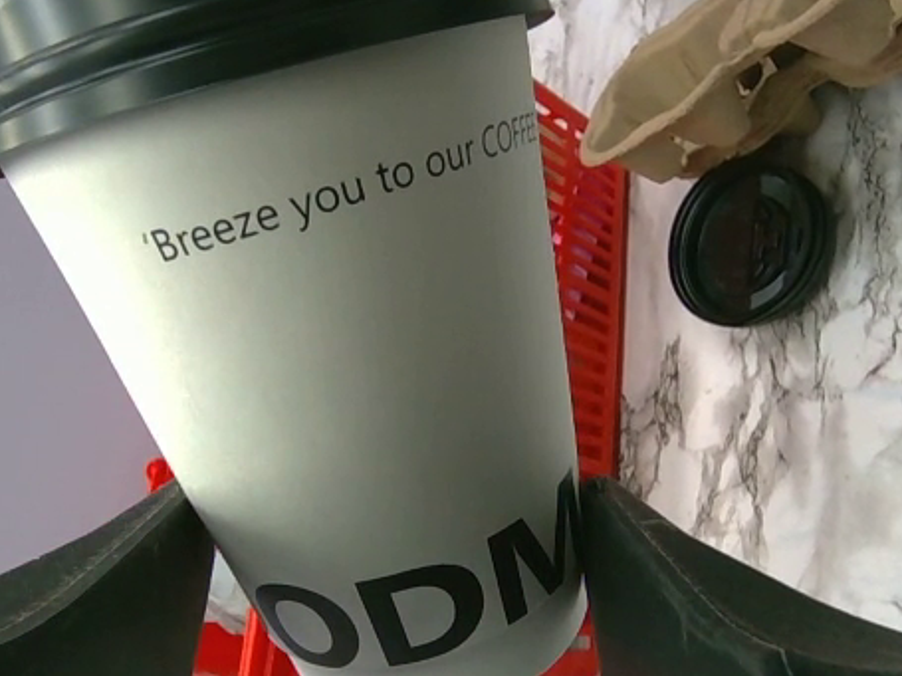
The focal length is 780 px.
The true width of the black lid at pixel [752, 236] is 0.09 m.
The 3D distance between the black lid at pixel [752, 236] and the cup at pixel [258, 129] comes to 0.40 m.
